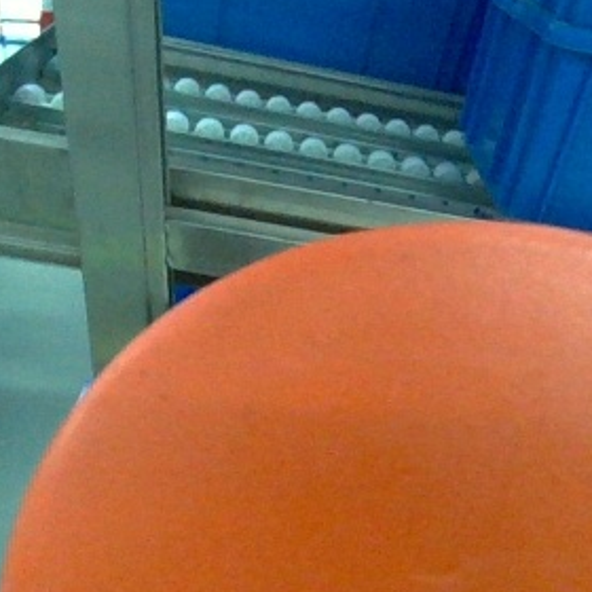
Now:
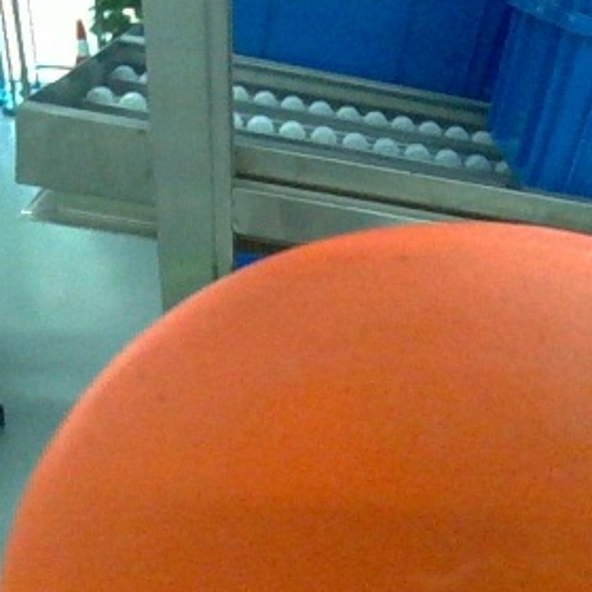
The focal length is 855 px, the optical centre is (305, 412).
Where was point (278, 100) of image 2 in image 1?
[232, 94]
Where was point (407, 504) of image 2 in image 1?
moved
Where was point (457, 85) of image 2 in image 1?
[429, 75]
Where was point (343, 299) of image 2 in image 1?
moved
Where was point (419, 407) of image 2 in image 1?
moved
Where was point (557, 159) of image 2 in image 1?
[532, 181]
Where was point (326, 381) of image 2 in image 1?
moved
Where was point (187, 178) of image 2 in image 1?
[113, 210]
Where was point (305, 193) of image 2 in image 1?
[250, 224]
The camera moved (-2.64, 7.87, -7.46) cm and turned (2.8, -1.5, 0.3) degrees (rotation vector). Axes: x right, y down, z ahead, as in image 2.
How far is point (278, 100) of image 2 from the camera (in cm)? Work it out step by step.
Match in image 1: (232, 94)
Lens distortion: small
Without the rotation = (232, 94) rotated by (-2.8, 1.5, -0.3) degrees = (254, 142)
Parallax in y = 142 − 100 = 42 px
Pixels from centre = 142 − 412 = -270 px
Depth = (focal length × move down − pixels from centre × move ahead) / parallax = (855 × 7.87 − (-270) × (-7.46)) / 42 = (6728.85 − 2014.2) / 42 = 4714.65 / 42 = 112.3 cm
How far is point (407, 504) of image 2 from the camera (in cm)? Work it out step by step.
Match in image 1: it moved, so can't triangulate
Depth by eye ≈ 6.5 cm
